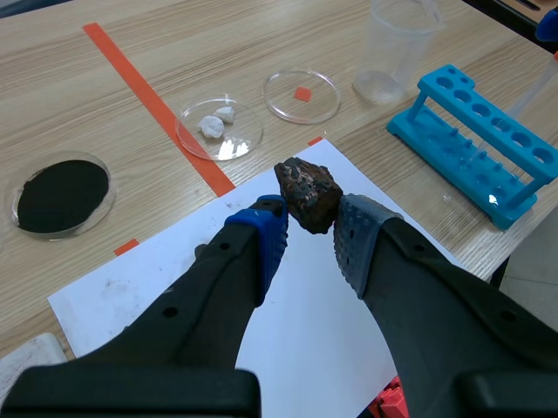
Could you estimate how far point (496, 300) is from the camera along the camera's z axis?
7.7 cm

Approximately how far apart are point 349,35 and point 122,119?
12.97 inches

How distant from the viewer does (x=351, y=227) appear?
0.128 metres

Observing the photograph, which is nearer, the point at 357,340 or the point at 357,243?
the point at 357,243

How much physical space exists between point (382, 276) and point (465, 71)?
0.471 metres

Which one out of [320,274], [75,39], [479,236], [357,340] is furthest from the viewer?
[75,39]

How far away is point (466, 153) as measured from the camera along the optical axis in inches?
14.27

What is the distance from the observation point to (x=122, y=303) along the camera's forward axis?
10.22 inches

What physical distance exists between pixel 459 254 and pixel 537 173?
0.092m

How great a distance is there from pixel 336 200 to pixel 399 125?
10.86 inches

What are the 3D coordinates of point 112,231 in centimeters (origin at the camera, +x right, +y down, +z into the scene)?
(-14.5, 1.4, 29.0)

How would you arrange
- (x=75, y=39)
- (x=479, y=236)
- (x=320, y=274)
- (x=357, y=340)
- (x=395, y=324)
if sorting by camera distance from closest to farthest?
(x=395, y=324) → (x=357, y=340) → (x=320, y=274) → (x=479, y=236) → (x=75, y=39)

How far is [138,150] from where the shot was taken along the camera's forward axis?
33.7 cm

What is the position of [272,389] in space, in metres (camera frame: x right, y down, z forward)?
(-0.007, 0.124, 0.241)

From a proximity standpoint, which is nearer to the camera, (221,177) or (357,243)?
(357,243)

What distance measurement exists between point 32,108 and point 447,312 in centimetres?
42.4

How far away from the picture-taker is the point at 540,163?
0.285 m

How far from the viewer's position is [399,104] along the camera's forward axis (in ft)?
1.367

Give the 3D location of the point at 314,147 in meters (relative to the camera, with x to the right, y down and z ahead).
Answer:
(0.034, -0.072, 0.364)

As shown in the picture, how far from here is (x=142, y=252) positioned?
0.927 ft

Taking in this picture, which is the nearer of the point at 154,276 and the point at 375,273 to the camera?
the point at 375,273

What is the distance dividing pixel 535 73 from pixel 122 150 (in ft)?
1.827

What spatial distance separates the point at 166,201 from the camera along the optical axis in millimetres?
311
